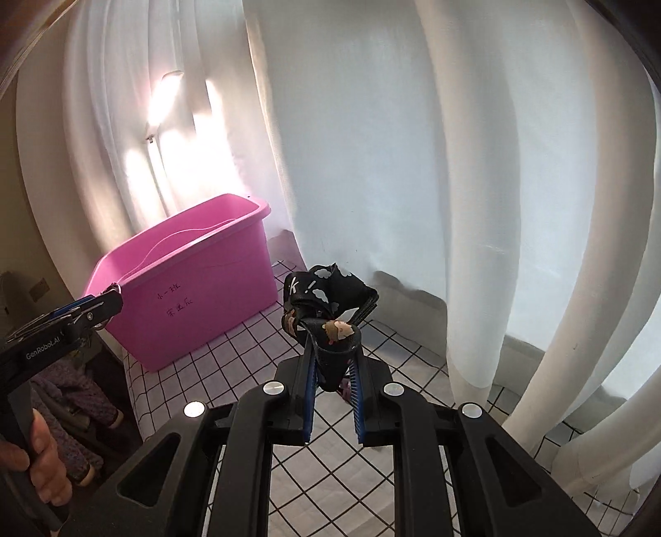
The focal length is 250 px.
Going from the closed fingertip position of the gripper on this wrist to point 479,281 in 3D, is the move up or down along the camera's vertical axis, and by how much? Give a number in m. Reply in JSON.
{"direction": "up", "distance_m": 0.037}

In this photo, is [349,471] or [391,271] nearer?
[349,471]

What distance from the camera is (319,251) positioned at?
31.6 cm

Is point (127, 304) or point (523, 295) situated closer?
point (523, 295)

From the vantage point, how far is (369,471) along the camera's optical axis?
0.725 ft

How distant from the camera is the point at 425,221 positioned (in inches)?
10.54

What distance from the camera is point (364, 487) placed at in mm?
207

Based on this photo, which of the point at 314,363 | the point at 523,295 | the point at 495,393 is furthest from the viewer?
the point at 495,393

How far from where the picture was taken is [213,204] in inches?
20.18

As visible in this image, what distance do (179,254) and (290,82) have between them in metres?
0.25

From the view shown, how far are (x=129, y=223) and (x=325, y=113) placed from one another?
2.289 feet

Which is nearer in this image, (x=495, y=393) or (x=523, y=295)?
(x=523, y=295)

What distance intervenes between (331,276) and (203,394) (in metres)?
0.33

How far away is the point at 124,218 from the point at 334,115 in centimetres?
70.0

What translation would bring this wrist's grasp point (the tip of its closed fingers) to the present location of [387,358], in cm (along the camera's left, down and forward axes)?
(-7.8, 7.3, 21.4)

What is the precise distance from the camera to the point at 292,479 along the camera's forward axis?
0.22 metres

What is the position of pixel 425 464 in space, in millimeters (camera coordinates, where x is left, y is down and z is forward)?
(-23, 46, 48)

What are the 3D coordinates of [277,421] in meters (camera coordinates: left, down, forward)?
(0.017, 0.043, 0.068)

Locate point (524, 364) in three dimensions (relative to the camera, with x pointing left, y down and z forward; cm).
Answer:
(-23.2, 10.0, 22.9)

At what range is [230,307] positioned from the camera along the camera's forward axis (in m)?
0.41

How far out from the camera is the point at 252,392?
0.250 feet

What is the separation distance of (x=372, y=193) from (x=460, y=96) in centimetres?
19.1

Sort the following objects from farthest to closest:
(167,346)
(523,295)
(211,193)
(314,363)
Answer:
(211,193)
(167,346)
(523,295)
(314,363)

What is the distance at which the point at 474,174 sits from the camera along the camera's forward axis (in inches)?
5.24

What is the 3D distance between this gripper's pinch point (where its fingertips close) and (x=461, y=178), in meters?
0.14

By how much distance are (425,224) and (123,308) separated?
42.5 centimetres

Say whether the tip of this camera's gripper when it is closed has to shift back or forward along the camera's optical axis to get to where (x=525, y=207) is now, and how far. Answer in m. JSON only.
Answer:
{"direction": "forward", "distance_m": 0.039}
